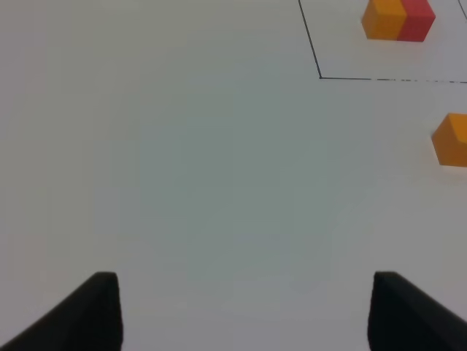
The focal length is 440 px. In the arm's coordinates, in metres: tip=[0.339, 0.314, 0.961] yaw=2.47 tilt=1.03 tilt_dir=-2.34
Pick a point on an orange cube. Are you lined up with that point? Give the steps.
Orange cube: pixel (449, 137)
Spot straight below the gripper: below the image
Offset right in the image ≈ 0.251 m
Offset up in the image ≈ 0.250 m
Image right, in the arm's axes = (cos(yaw), sin(yaw)) = (cos(2.47), sin(2.47)) = (-0.783, 0.622)
Image up, in the arm's axes = (-sin(yaw), cos(yaw)) = (-0.622, -0.783)
Move = offset right · image right + offset up · image up = 0.251 · (-0.783, 0.622) + 0.250 · (-0.622, -0.783) = (-0.352, -0.040) m
New position = tip + move = (0.339, 0.314) + (-0.352, -0.040) = (-0.013, 0.274) m
Length of the move = √((-0.352)² + (-0.040)²) = 0.354 m
Lined up (within 0.02 m)? 0.354 ≥ 0.02, so no
